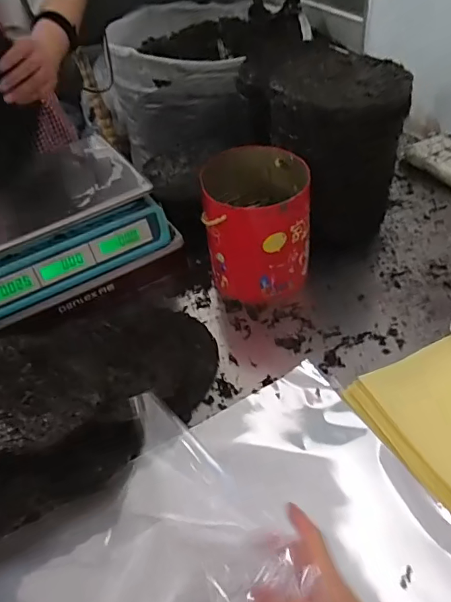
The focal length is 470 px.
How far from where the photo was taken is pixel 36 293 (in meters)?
0.675

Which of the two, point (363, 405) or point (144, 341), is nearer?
point (363, 405)

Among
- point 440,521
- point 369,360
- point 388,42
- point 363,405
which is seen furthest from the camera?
point 388,42

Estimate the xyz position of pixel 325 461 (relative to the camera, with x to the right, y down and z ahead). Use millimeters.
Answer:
(116, 186, 543)

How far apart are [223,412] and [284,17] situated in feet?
3.665

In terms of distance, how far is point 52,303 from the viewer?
2.322ft

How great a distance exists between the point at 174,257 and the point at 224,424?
0.333 m

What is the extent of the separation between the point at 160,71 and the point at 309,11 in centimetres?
47.6

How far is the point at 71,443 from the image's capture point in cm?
50.0

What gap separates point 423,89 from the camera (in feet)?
3.377

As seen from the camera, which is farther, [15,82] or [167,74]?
[167,74]

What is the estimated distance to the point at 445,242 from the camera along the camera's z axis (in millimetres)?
801

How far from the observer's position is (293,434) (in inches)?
22.70

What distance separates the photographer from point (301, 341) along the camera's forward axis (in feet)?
2.248

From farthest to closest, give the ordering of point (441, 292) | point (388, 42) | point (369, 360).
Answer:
point (388, 42) > point (441, 292) > point (369, 360)

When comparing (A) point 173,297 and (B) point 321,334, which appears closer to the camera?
(B) point 321,334

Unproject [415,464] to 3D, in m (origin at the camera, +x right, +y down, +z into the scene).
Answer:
(0.214, 0.184, 0.529)

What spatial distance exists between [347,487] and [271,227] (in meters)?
0.342

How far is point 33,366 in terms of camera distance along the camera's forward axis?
1.809 ft

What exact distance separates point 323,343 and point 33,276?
1.401ft

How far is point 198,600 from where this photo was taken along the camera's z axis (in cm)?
40.3

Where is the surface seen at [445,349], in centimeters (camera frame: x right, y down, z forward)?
(30.5, 6.7, 65.1)

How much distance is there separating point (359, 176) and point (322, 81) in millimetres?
151
